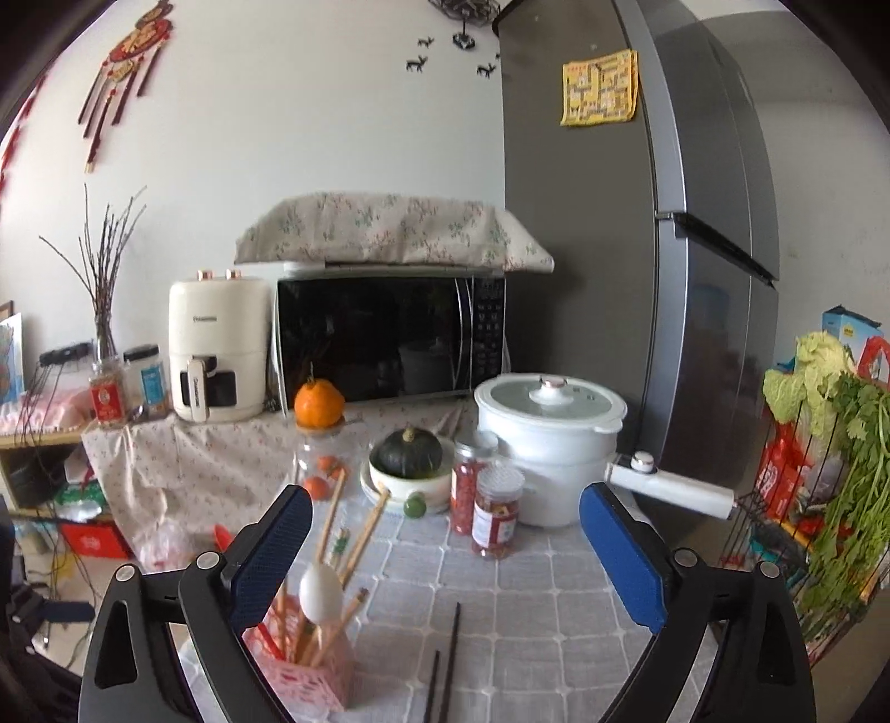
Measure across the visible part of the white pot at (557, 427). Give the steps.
Physical span ~ 21.8 cm
Edges: (535, 525), (553, 376)
Span in the image = sqrt((553 - 535)**2 + (525 - 376)**2) = 150 px
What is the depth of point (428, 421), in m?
0.727
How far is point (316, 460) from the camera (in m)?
0.520
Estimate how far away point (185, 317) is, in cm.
50.2
